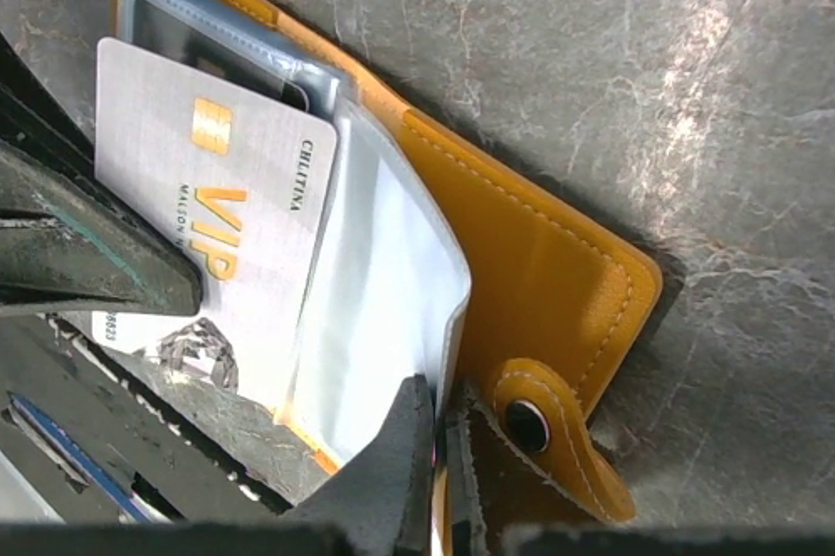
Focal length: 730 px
Along the approach axis only, how far from the fingertips to the pale credit card @ (220, 214)? Give it in mm. 39 millimetres more.
In gripper-forward terms, how far away is the card holder @ (551, 257) from the tips? Give it in mm. 7 millimetres from the fingertips.
Would you say the card holder @ (551, 257) is left or right of the gripper? Hmm, right.
Relative to the hand, does the pale credit card @ (220, 214) fall on the left or right? left
